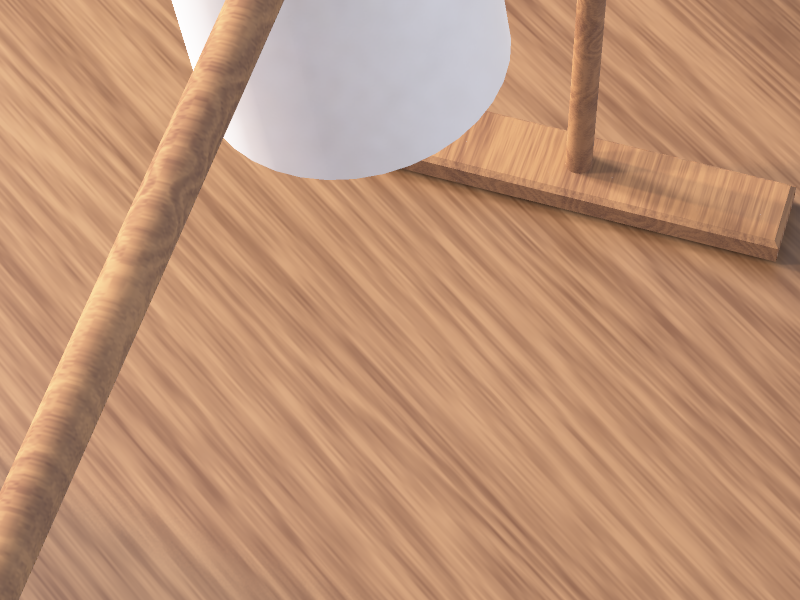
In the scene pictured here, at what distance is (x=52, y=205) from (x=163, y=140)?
557 mm

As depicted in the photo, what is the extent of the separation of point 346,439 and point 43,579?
11.8 centimetres

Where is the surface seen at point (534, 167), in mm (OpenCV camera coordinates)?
(50, -49, 1042)

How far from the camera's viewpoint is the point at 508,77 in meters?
1.082

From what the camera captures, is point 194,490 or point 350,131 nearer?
point 350,131

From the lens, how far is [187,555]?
96.3cm

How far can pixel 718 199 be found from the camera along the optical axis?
1033 mm

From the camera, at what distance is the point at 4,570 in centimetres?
44.8

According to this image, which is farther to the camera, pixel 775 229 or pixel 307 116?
pixel 775 229

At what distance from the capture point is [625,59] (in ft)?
3.565

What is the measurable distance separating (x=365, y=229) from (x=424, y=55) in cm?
36.0

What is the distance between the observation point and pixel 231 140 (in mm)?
720

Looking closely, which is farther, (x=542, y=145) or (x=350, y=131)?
(x=542, y=145)

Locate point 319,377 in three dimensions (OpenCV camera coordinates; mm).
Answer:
(-29, 28, 1004)

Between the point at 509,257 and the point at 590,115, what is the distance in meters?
0.062

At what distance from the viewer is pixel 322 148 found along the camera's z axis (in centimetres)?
70.1

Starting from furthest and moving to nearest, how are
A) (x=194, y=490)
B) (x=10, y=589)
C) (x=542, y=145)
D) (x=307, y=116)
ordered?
1. (x=542, y=145)
2. (x=194, y=490)
3. (x=307, y=116)
4. (x=10, y=589)

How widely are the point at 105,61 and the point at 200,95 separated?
593 mm

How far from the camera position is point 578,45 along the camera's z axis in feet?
3.219

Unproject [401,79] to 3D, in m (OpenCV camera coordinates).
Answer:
(0.000, -0.054, 0.685)

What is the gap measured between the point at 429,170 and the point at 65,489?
598 mm

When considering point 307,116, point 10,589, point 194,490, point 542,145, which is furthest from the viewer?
point 542,145

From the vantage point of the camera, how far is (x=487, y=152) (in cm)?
104.6
